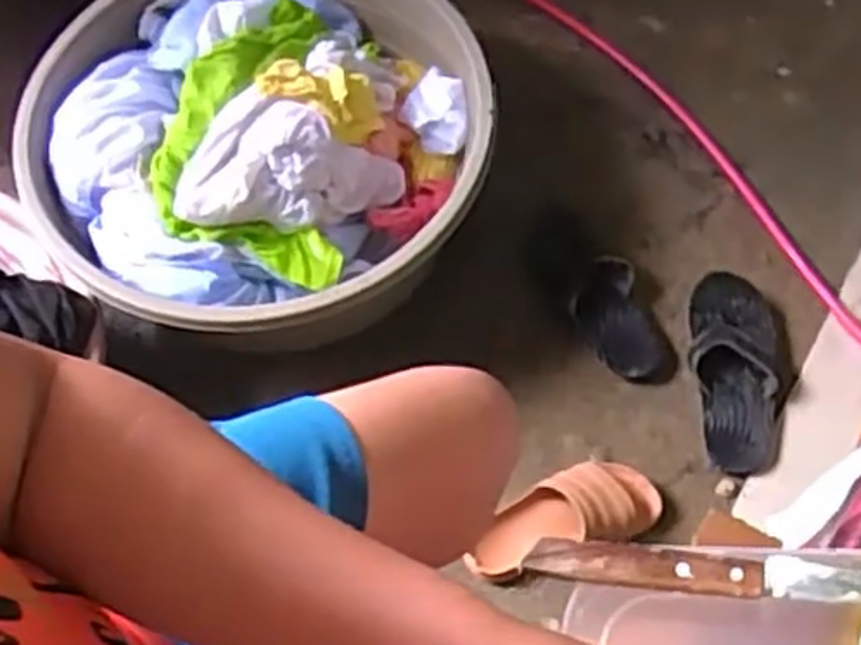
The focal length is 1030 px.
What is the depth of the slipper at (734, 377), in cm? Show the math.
Edges: (721, 271), (761, 476)
Real size across the line of sight ≈ 27.2 cm
Size in pixels = √((761 - 721)² + (476 - 271)²) = 209 px
Distance from the camera = focal length · real size / size in pixels = 1030 · 27.2 / 209 = 134.0 cm
